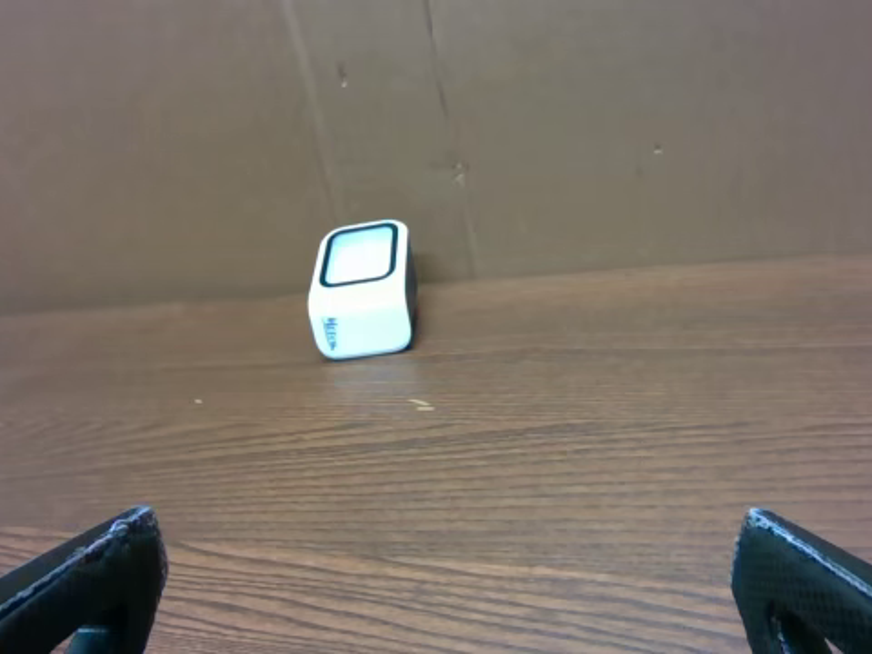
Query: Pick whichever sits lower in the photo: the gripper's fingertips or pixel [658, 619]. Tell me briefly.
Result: In the photo, pixel [658, 619] appears lower than the gripper's fingertips.
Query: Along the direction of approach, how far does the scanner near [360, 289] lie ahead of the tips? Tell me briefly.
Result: Something like 41.9 centimeters.
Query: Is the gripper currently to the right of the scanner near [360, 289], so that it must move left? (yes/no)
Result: yes
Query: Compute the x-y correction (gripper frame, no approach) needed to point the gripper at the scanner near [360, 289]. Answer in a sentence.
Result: It's 7.8 centimeters left and 11.9 centimeters down in the gripper's frame.
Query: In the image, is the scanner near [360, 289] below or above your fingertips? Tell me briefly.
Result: The scanner near [360, 289] appears above the fingertips in the image.
